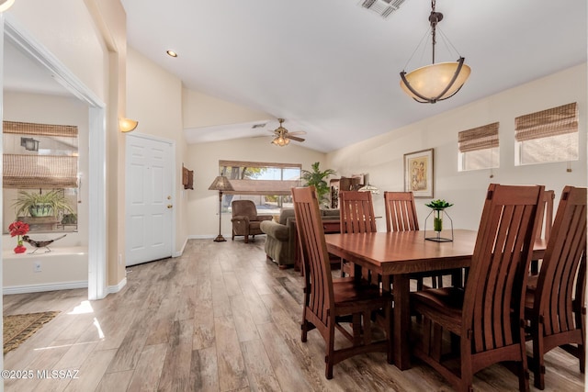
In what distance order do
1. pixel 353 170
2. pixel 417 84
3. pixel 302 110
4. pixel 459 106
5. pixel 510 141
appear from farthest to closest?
pixel 353 170 → pixel 302 110 → pixel 459 106 → pixel 510 141 → pixel 417 84

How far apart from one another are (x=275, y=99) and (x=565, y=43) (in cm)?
391

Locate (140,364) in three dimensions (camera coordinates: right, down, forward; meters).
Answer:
(-0.99, 1.09, 1.75)

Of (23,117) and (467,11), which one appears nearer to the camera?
(467,11)

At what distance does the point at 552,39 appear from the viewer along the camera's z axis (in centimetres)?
243

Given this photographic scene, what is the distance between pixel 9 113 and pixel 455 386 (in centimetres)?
530

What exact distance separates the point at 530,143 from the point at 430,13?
193cm

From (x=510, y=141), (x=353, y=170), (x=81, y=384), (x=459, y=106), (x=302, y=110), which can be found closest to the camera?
(x=81, y=384)

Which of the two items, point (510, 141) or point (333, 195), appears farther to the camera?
point (333, 195)

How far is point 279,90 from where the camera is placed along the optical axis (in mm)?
4711

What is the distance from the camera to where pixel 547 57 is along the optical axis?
263 centimetres

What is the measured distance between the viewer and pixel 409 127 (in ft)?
15.6

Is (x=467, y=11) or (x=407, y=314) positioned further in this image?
(x=467, y=11)

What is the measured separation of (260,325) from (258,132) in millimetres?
5773

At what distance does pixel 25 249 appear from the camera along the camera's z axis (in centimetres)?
312

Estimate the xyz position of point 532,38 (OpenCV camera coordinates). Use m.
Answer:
(2.16, -1.43, 2.46)

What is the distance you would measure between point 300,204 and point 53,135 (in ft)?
12.4

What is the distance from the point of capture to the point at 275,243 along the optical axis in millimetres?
4434

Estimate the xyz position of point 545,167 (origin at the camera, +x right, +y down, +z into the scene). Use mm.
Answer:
(2670, -303, 2891)

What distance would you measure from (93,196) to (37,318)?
1.18 m

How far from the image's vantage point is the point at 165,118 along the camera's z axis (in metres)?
4.80

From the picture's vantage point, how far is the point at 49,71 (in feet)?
6.60

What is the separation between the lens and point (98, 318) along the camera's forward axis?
2428mm
